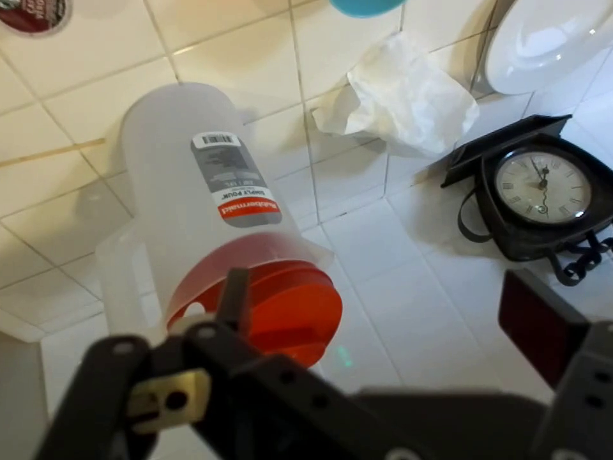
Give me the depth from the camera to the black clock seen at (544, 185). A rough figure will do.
67 centimeters
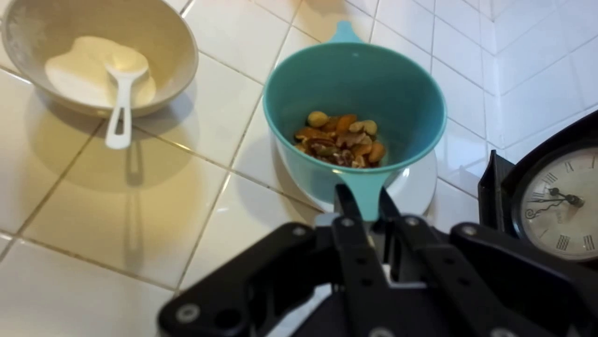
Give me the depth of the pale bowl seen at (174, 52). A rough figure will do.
30 centimeters
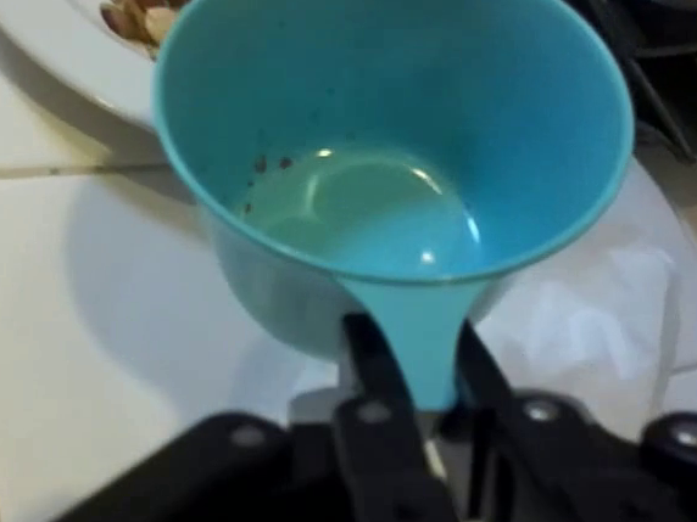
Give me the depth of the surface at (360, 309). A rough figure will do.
16 centimeters
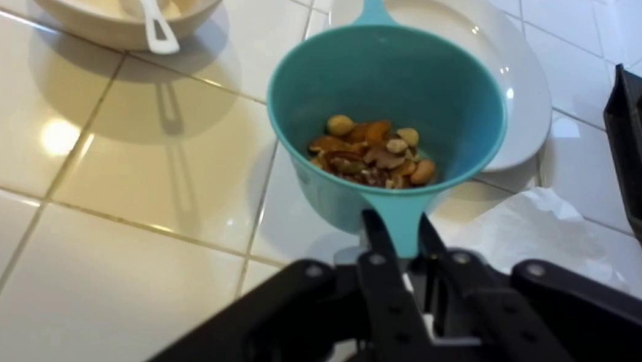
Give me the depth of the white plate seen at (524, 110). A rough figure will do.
40 centimeters
